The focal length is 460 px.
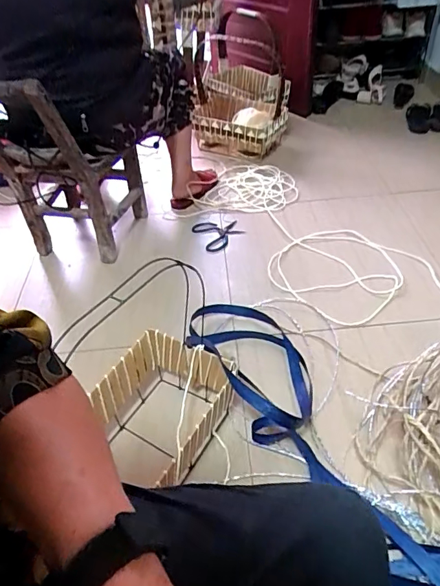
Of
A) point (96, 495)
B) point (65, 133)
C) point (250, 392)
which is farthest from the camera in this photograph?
point (65, 133)

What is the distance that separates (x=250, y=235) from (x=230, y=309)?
342mm

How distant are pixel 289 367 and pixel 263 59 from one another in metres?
1.446

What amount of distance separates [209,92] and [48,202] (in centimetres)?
109.5

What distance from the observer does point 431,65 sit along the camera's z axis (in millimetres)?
2102

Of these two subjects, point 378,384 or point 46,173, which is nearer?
point 378,384

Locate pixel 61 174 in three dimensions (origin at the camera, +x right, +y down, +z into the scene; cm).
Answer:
(-41.6, -31.2, 121.1)

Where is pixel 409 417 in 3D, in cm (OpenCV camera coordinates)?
(33.3, 21.8, 80.7)

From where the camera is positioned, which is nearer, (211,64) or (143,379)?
(143,379)

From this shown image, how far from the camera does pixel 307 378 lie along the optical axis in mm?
1031

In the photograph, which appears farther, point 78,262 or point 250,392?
point 78,262

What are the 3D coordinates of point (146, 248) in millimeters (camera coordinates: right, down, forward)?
(-246, -151, 1543)

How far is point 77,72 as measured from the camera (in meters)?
1.138

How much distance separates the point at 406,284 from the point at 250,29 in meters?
1.290

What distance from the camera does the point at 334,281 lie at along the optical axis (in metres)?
1.260

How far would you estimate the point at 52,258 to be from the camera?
1463 mm

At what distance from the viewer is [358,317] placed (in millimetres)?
1185

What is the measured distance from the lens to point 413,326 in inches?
45.83

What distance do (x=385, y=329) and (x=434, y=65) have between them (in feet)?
5.241

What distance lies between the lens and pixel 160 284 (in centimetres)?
122.0

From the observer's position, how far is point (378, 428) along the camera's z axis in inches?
36.01

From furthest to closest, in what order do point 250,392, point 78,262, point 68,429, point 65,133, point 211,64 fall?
point 211,64
point 78,262
point 65,133
point 250,392
point 68,429

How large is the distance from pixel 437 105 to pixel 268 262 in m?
1.142
